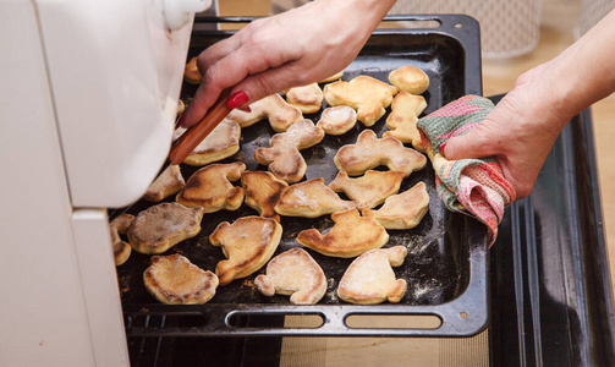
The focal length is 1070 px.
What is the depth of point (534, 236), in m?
1.109
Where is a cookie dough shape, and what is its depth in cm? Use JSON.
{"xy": [378, 155], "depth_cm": 111.8}
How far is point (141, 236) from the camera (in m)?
1.030
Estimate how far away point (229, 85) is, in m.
0.995
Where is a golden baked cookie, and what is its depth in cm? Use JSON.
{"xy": [346, 235], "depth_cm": 102.9}
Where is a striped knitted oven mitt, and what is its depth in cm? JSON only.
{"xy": [466, 174], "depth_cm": 102.5}
